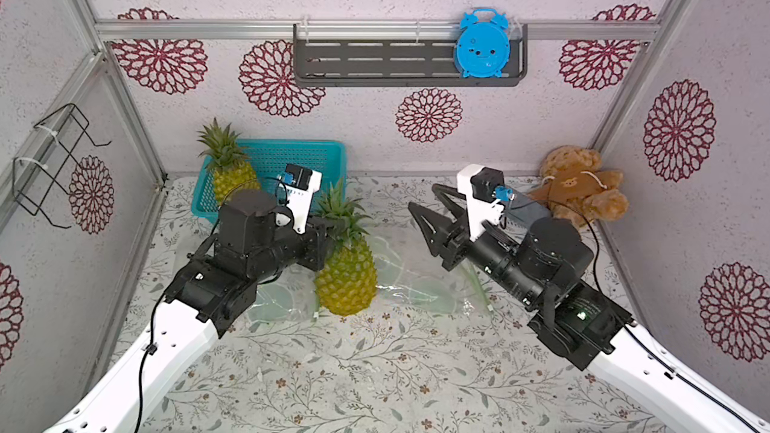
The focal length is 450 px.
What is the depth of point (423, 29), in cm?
93.7
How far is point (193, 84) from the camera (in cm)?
106.7
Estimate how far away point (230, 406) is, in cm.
84.8
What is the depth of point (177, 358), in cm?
46.9
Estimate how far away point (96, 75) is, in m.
0.92
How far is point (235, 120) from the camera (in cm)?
113.8
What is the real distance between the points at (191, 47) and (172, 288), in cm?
68.4
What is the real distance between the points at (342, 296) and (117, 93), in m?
0.72
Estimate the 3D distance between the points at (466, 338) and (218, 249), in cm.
59.9
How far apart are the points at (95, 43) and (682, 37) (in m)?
1.22
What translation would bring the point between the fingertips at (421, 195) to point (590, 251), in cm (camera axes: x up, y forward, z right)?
-6.8, -16.1, 15.5
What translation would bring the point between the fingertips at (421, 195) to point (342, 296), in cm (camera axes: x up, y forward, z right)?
-16.5, 12.4, -11.5
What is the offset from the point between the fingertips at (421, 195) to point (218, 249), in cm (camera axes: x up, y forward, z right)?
-7.1, -9.1, -26.1
